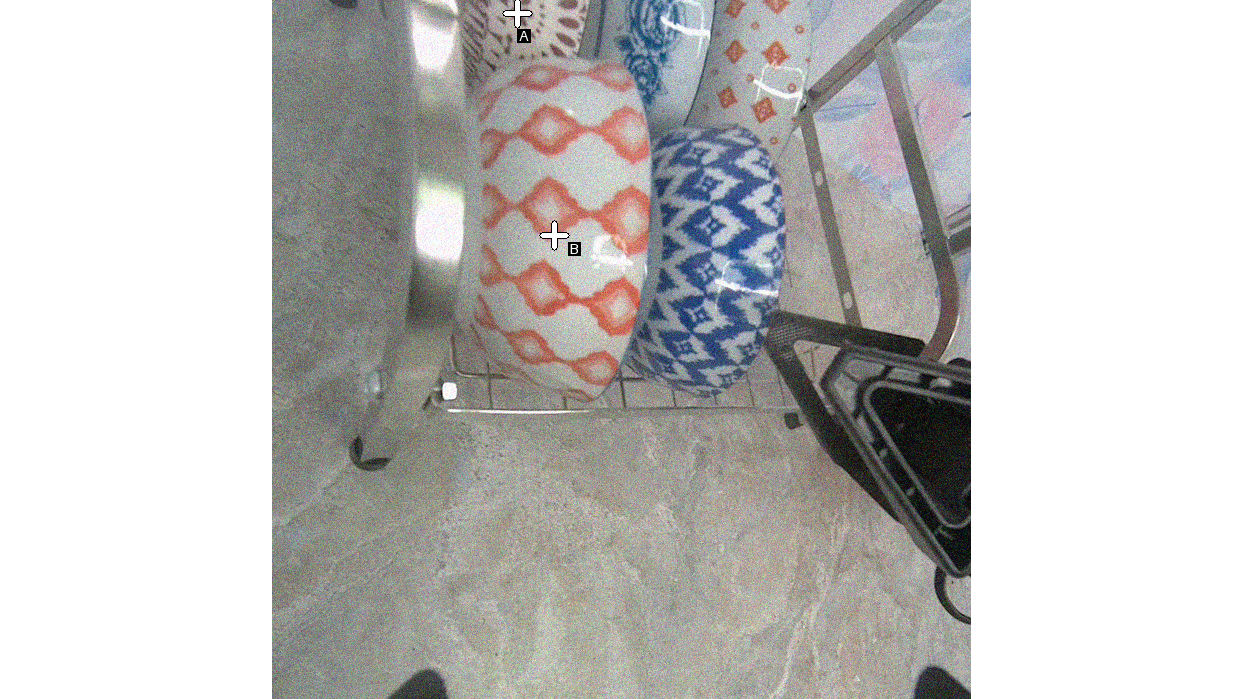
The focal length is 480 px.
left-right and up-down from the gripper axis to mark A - left by 60 millimeters, up by 131 millimeters
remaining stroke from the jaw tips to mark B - 80 millimeters
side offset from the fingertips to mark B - left by 36 millimeters
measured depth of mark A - 177 millimeters
